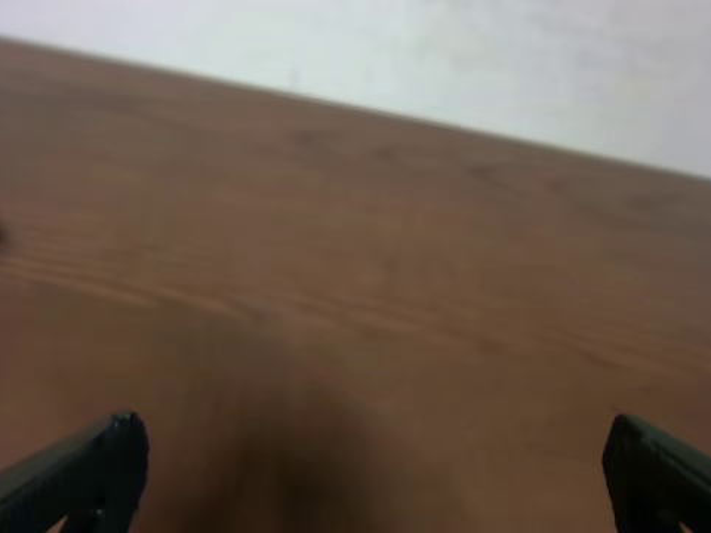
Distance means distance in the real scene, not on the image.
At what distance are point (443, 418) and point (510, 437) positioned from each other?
0.043 meters

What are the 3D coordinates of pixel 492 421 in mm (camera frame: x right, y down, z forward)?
(87, 98, 301)

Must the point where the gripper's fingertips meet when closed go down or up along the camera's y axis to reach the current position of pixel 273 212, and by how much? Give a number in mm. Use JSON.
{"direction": "up", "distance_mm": 80}

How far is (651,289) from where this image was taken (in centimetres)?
43.6

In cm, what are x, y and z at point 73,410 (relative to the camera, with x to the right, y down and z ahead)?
(-15.0, 7.7, 25.8)

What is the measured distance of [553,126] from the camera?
599mm

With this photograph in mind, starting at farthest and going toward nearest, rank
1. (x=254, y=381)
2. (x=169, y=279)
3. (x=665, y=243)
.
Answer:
(x=665, y=243)
(x=169, y=279)
(x=254, y=381)

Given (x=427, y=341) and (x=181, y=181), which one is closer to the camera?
(x=427, y=341)

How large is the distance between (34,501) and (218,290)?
0.894 feet

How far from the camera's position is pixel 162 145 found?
0.454 meters

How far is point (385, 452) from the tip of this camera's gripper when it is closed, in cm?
19.3

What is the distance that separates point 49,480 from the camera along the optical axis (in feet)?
0.240

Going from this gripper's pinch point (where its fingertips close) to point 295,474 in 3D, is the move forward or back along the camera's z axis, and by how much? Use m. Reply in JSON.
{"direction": "forward", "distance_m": 0.159}

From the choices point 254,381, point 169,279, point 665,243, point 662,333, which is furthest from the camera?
point 665,243

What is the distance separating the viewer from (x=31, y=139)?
42.3cm

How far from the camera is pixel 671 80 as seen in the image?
0.558m

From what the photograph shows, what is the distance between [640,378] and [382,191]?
10.57 inches

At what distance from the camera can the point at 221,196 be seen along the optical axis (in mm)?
415

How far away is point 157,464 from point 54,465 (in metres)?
0.192

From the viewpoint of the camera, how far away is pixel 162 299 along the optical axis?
0.323 m

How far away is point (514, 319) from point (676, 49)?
0.410 m

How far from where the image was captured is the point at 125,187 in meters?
0.399

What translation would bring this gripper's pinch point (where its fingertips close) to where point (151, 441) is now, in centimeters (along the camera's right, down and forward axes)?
(-10.8, 5.8, 15.8)

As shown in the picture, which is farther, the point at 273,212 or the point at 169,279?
the point at 273,212

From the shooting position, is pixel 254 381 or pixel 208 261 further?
pixel 208 261

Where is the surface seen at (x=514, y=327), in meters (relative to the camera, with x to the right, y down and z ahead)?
(0.122, 0.047, 0.365)

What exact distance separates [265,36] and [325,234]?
275 mm
